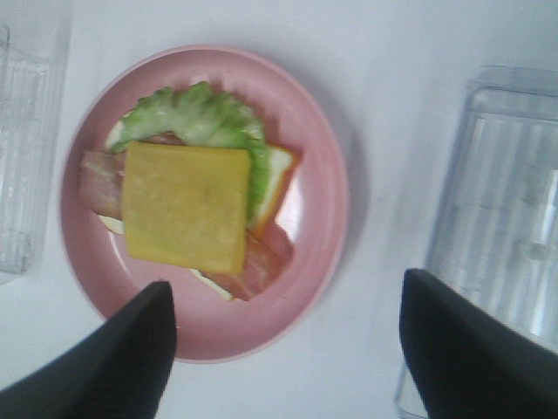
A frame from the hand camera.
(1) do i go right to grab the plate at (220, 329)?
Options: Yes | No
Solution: No
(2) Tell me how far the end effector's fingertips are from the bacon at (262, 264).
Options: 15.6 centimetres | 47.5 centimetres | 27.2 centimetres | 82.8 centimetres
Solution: 15.6 centimetres
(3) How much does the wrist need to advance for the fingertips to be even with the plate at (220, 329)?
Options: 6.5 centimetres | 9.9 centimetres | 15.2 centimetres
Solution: 15.2 centimetres
